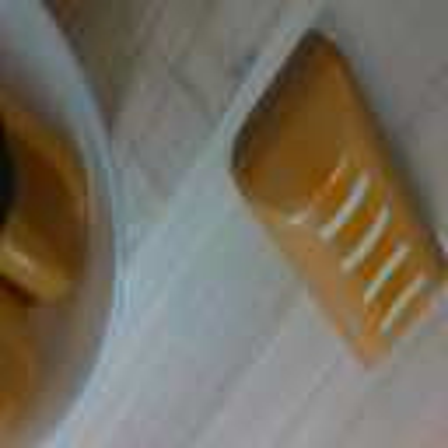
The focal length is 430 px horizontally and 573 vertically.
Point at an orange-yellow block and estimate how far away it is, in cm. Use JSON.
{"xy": [323, 176], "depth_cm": 15.1}
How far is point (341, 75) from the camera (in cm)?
15.0
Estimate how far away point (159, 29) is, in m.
0.146
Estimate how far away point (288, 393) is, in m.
0.204
